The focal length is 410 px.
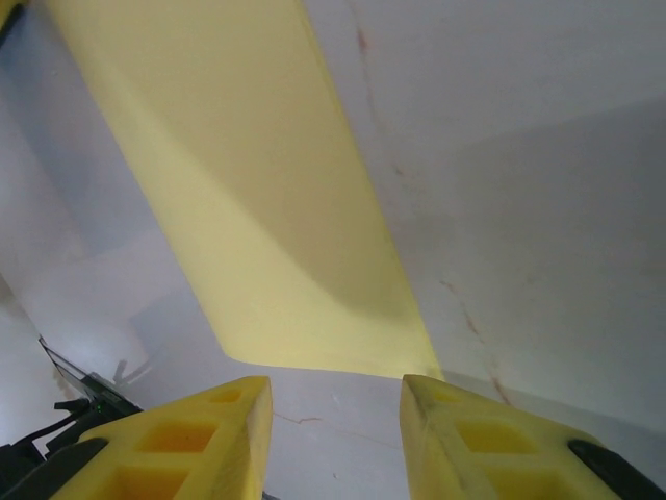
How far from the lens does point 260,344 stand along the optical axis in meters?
0.15

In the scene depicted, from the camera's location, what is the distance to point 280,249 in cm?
11.3

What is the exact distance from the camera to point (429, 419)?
71mm

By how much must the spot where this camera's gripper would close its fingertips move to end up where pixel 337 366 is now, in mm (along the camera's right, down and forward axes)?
(1, 1, 28)

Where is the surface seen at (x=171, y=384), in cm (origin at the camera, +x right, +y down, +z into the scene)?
(-10.1, 8.5, 25.7)

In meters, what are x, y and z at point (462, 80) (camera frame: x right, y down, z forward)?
(0.020, -0.026, 0.062)

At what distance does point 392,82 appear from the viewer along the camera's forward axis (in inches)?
2.74

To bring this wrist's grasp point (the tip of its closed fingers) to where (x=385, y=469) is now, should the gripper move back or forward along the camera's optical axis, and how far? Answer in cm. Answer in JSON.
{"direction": "forward", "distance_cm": 3.9}

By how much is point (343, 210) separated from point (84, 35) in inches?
4.11

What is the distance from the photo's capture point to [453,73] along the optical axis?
6.3cm

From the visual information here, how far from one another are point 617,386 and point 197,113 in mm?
111

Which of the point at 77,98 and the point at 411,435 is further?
the point at 77,98

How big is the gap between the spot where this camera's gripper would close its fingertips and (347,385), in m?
0.03

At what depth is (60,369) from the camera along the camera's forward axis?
0.63m

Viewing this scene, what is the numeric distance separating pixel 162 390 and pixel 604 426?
10.59 inches

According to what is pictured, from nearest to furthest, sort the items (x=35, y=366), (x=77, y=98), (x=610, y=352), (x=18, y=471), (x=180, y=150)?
(x=610, y=352) < (x=180, y=150) < (x=77, y=98) < (x=18, y=471) < (x=35, y=366)

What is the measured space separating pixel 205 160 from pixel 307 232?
39 mm

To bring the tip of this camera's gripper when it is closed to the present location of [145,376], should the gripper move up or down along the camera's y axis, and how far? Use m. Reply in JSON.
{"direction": "down", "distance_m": 0.057}

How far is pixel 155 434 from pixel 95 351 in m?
0.36

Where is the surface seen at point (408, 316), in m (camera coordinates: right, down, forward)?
(0.018, 0.015, 0.093)

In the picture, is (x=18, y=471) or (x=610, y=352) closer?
(x=610, y=352)

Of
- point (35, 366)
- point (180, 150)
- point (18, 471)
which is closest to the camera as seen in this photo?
point (180, 150)

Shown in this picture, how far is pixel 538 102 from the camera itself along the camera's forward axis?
0.187 ft

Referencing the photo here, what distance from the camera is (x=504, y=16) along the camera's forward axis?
0.180ft

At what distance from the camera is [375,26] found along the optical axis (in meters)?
0.07

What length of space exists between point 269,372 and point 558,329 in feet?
0.36
